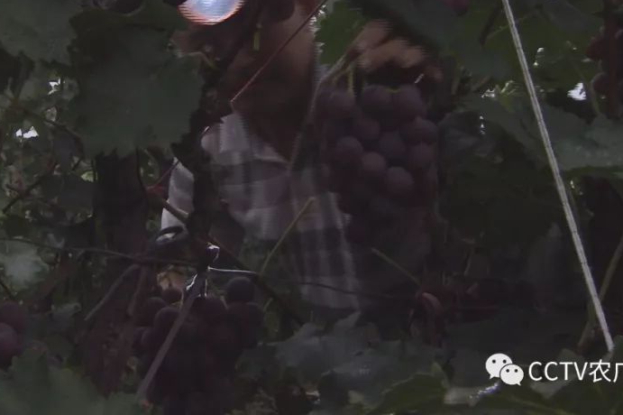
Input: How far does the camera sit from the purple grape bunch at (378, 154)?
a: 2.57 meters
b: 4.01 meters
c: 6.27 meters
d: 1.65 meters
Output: d
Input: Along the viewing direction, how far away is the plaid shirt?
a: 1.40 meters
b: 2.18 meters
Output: b
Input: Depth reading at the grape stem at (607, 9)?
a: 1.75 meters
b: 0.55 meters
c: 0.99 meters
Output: a
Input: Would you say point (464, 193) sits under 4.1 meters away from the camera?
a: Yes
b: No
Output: a
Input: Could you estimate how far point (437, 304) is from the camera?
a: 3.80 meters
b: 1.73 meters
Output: b
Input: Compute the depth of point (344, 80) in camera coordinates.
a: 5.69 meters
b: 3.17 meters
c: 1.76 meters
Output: c
